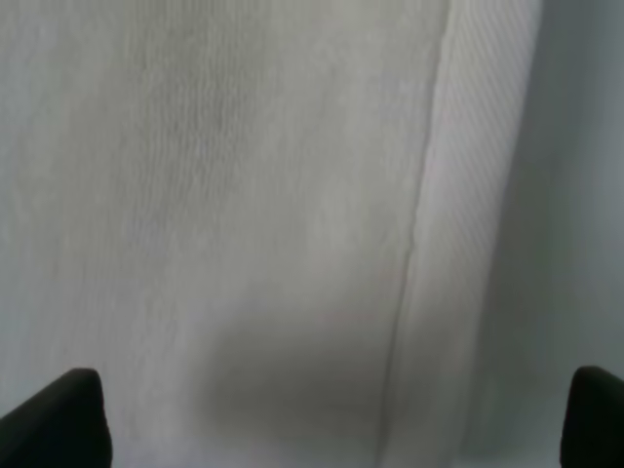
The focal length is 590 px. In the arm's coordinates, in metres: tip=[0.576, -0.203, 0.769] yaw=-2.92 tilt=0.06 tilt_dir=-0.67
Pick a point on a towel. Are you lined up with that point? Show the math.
Towel: at (245, 195)
Spot straight below the gripper: (333, 310)
Gap right in the image: about -0.023 m
Gap up in the image: about 0.030 m
Image right, in the arm's axes = (cos(yaw), sin(yaw)) = (cos(-2.92), sin(-2.92)) = (-0.976, -0.220)
Image up, in the arm's axes = (-sin(yaw), cos(yaw)) = (0.220, -0.976)
Move = gap right * image right + gap up * image up = -0.023 * (-0.976, -0.220) + 0.030 * (0.220, -0.976) = (0.029, -0.024) m
Goal = tip + move = (0.576, -0.203) + (0.029, -0.024) = (0.605, -0.227) m
Length of the move = sqrt(0.029^2 + (-0.024)^2) = 0.038 m
Lined up (within 0.02 m)? 0.038 >= 0.02, so no
